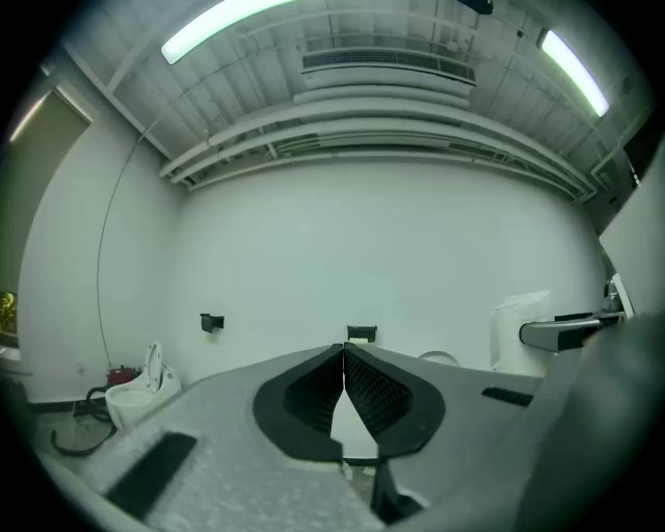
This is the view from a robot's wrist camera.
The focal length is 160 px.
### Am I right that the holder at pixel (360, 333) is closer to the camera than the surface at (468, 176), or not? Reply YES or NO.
YES.

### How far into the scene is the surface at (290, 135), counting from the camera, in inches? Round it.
41 in.

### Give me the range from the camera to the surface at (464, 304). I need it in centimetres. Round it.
88 cm.

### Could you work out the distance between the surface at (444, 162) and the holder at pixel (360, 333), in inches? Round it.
67 in.

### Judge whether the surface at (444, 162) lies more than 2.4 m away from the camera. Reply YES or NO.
NO.

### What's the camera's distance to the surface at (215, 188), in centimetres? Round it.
145 cm.

